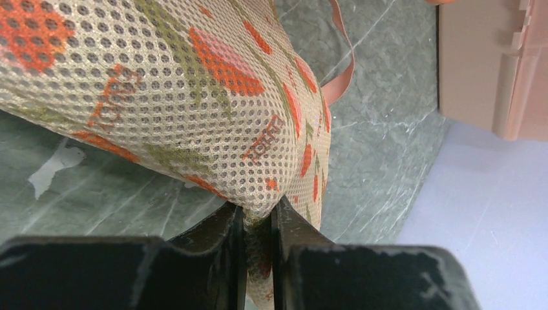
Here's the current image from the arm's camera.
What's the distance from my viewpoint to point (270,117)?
Point (270,117) lies at roughly 112 millimetres from the camera.
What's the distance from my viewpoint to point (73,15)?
Point (73,15) lies at roughly 72 millimetres from the camera.
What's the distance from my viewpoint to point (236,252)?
Point (236,252) lies at roughly 89 millimetres from the camera.
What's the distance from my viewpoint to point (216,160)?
Point (216,160) lies at roughly 105 millimetres from the camera.
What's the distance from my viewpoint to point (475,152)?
Point (475,152) lies at roughly 589 millimetres from the camera.
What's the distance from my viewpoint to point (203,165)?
Point (203,165) lies at roughly 104 millimetres from the camera.
